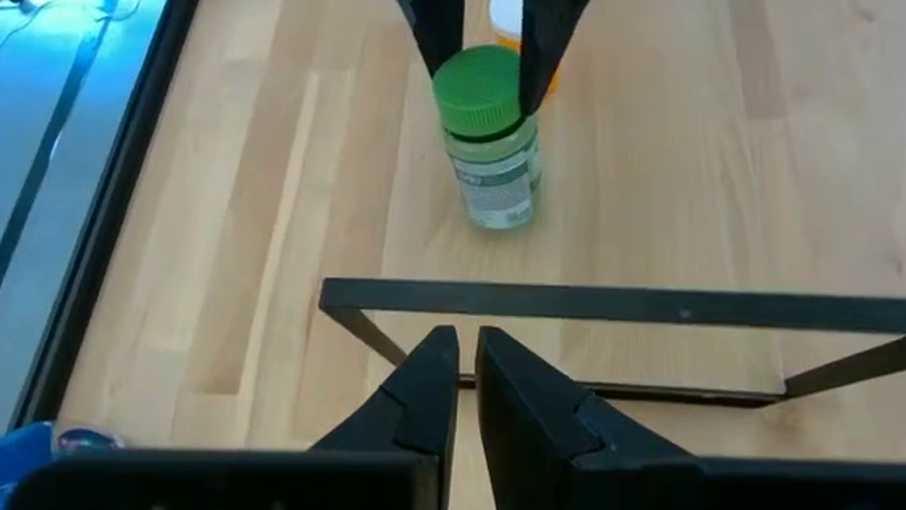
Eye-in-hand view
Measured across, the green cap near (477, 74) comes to 38 millimetres.
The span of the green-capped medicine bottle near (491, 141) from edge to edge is 44 millimetres.
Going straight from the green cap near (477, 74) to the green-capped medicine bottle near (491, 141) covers 31 millimetres.
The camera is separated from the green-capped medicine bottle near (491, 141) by 246 millimetres.
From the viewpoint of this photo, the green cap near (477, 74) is 239 millimetres away.
